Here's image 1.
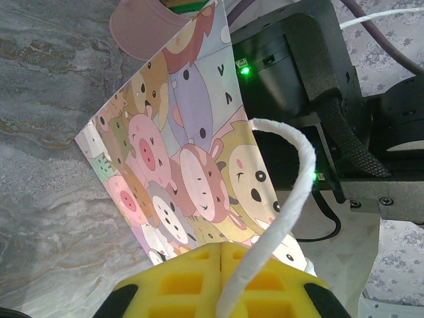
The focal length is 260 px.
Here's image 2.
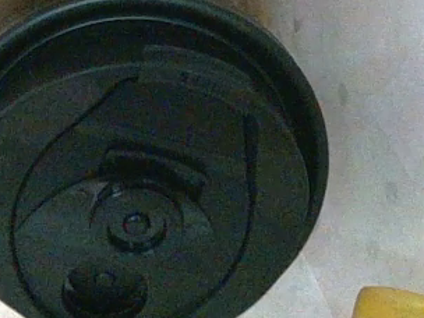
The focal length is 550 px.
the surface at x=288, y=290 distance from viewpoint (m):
0.165
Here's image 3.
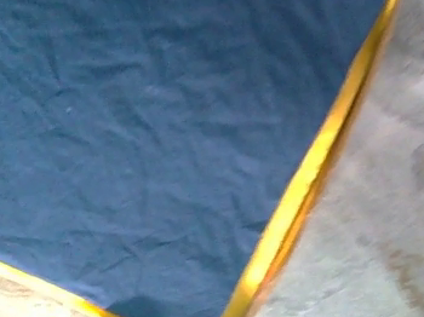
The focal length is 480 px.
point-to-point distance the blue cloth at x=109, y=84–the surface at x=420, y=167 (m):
0.171
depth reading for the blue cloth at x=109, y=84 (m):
0.216
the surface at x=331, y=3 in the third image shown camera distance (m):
0.204
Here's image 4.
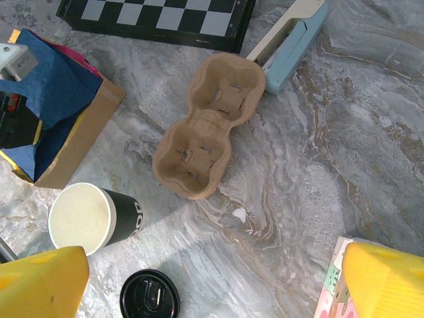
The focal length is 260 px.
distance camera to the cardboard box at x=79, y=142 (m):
0.426
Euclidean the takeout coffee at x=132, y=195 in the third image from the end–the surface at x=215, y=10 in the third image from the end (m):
0.041
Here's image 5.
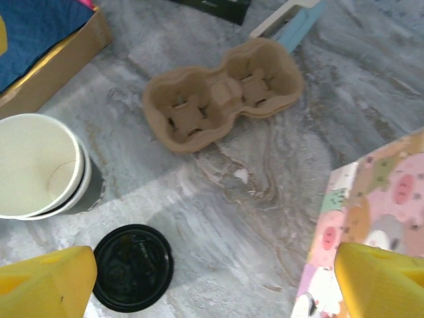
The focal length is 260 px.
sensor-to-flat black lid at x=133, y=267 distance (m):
0.297
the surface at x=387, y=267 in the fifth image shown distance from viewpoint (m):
0.071
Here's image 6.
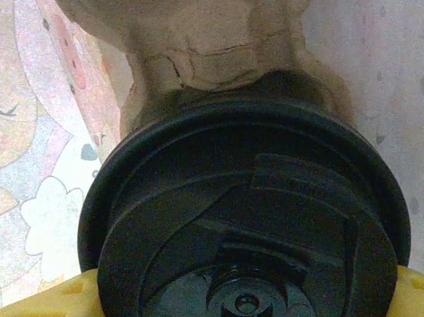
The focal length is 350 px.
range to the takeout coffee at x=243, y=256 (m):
0.072
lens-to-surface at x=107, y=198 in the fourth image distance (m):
0.308
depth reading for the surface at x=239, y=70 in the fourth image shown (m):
0.372
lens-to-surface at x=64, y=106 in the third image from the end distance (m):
0.396
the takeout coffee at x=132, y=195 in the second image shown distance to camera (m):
0.110
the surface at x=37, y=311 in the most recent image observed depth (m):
0.075
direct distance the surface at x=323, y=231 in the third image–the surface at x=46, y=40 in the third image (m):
0.169
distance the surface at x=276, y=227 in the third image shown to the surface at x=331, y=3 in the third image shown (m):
0.103
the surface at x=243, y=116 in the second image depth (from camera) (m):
0.107
